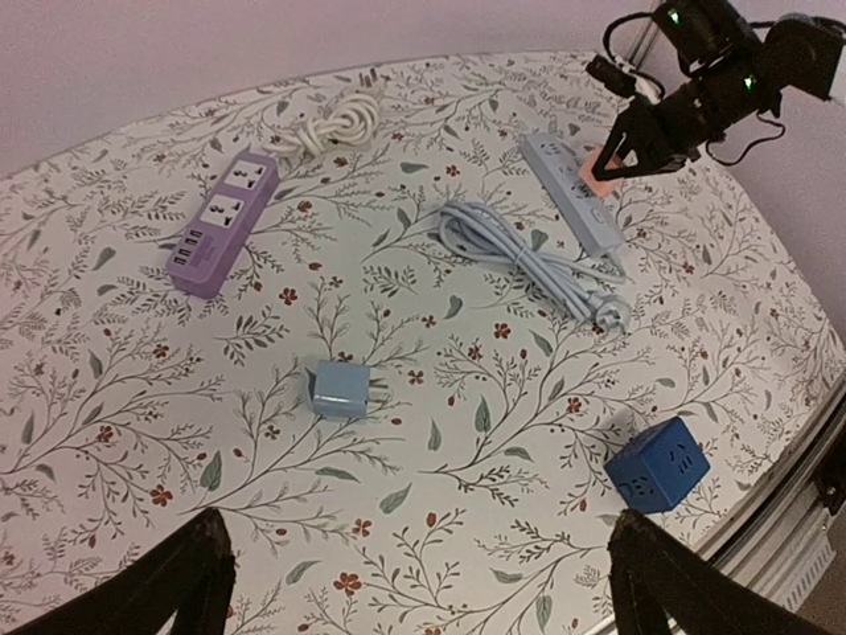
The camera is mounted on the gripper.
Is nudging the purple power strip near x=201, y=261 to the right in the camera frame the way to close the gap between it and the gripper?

yes

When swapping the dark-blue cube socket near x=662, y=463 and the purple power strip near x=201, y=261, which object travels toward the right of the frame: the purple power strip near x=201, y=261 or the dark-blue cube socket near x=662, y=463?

the purple power strip

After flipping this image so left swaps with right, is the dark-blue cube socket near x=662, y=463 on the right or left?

left

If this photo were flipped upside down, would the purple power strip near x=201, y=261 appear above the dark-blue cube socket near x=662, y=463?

no

